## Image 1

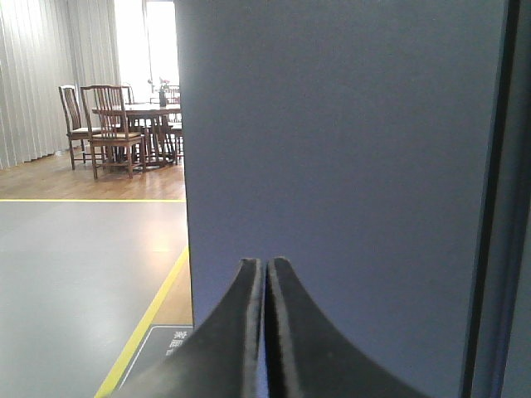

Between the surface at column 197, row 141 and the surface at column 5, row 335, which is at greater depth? The surface at column 5, row 335
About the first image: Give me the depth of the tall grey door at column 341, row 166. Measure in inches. 19.7 inches
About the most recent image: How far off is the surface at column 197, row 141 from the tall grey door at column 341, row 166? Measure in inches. 7.0 inches
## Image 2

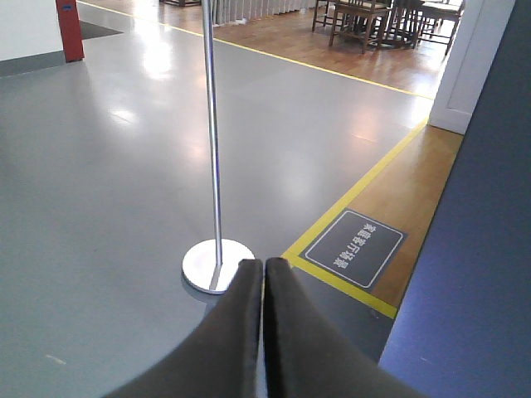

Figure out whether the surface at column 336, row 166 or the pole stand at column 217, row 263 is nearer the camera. The pole stand at column 217, row 263
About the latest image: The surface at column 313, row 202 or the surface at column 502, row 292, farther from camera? The surface at column 313, row 202
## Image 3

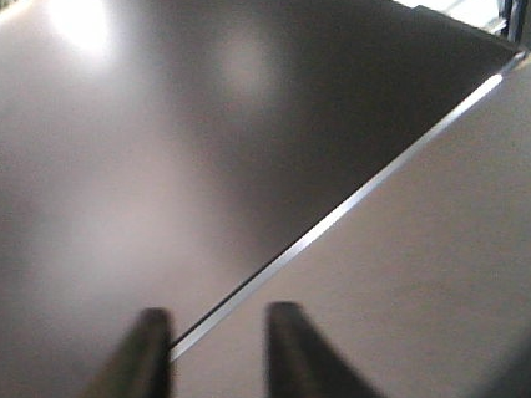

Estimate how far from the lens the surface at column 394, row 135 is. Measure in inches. 20.1 inches
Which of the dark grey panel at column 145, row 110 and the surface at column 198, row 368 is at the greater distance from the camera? The dark grey panel at column 145, row 110
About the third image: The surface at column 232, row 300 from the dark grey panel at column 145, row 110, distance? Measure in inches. 9.3 inches
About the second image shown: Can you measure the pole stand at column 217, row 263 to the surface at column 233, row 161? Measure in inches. 34.3 inches
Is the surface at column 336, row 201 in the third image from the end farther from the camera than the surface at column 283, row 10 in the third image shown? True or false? False
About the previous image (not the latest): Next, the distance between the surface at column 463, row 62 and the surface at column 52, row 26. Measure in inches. 119.0 inches
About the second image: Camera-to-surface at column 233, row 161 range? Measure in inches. 88.9 inches
